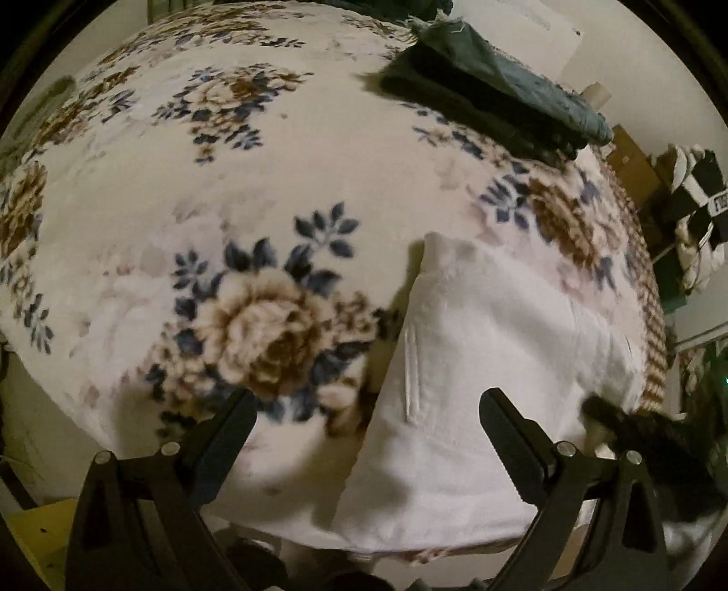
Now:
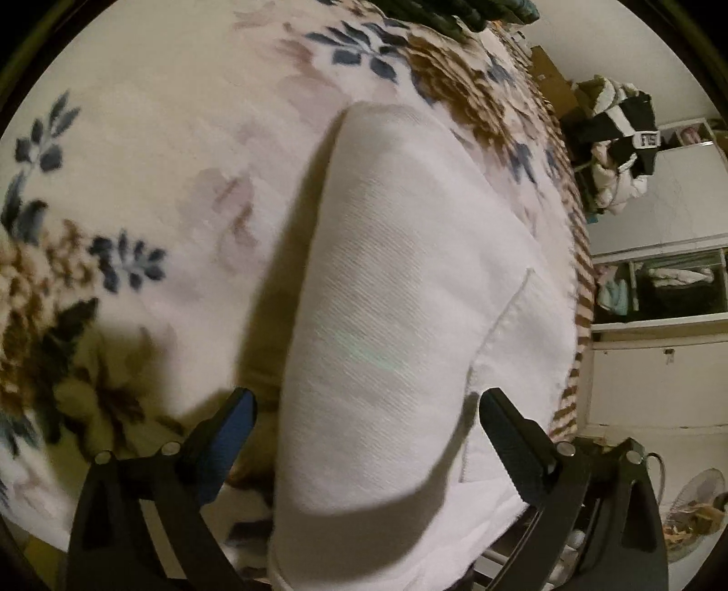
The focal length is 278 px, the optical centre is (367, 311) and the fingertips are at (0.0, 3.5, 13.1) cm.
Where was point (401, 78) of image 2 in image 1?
[530, 226]
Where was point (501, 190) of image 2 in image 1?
[587, 298]
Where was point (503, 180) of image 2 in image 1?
[589, 291]
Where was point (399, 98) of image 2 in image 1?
[530, 245]
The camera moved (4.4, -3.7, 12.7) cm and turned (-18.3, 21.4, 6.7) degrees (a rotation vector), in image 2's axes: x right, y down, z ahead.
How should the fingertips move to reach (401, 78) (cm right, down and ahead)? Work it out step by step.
In image 1: (530, 226)
Lens distortion: too large to triangulate
Depth by eye ~ 14.4 cm
Right of the camera ~ 2.4 cm
Down from the camera ~ -16.4 cm
From the fingertips = (right, down, depth) - fingertips = (2.4, -16.4, 14.4) - (0.0, 3.5, 13.1) = (2.4, -19.9, 1.3) cm
Would the fingertips close on that exact spot? no
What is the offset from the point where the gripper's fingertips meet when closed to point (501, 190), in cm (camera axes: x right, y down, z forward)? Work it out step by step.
In image 1: (587, 298)
Lens distortion: too large to triangulate
Depth by eye ~ 19.2 cm
Right of the camera ~ 10.9 cm
Down from the camera ~ -9.8 cm
From the fingertips = (right, down, depth) - fingertips = (10.9, -9.8, 19.2) - (0.0, 3.5, 13.1) = (10.9, -13.3, 6.1) cm
Would the fingertips close on that exact spot? no
